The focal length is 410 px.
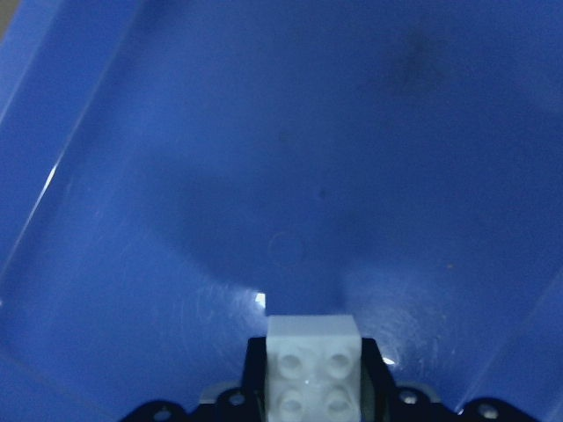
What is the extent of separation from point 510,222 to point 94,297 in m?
0.19

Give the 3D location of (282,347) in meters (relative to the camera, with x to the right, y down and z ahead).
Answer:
(0.000, 0.046, 0.140)

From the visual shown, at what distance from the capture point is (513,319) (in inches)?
7.34

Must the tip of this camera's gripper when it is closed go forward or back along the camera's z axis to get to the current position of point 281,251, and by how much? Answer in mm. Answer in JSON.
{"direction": "forward", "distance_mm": 26}

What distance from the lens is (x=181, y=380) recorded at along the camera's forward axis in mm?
198

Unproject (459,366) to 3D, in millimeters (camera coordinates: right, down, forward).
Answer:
(82, 72, 190)

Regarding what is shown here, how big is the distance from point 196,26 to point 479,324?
0.602ft

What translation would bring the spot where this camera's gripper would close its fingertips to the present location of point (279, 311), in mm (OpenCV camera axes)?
(-15, -11, 30)

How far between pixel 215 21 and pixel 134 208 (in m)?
0.09

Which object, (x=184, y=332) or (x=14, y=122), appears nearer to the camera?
(x=14, y=122)

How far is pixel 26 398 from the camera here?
0.19m

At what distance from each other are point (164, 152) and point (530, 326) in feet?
0.60

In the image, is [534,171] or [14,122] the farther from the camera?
[534,171]

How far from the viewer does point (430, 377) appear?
0.19 m

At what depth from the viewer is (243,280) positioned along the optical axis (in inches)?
7.44

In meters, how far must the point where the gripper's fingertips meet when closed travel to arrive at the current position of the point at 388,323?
0.05

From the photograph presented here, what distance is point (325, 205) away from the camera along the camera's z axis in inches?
7.18

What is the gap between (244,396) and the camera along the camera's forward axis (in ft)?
0.37

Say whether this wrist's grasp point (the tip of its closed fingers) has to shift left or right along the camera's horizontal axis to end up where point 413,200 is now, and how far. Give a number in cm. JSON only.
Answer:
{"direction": "right", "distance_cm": 4.5}

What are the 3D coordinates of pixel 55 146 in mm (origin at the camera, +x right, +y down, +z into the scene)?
(-100, -29, 178)

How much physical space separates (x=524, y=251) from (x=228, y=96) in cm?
14.8

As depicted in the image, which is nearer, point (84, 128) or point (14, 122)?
point (14, 122)

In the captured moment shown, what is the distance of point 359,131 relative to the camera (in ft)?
0.58

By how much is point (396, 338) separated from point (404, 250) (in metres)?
0.04

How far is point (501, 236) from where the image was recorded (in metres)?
0.18
